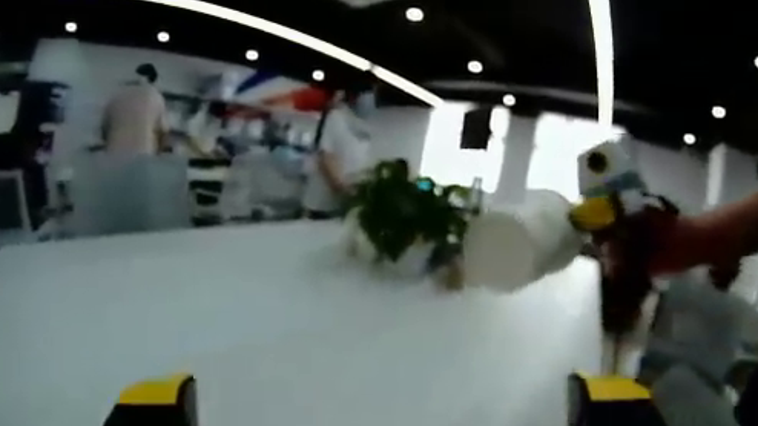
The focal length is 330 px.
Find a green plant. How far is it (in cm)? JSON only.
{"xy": [404, 209], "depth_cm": 78.4}
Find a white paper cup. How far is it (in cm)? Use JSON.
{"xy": [519, 242], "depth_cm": 17.8}
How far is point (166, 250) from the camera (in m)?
0.763
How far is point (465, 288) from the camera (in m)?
0.881
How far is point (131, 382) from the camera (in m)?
0.303
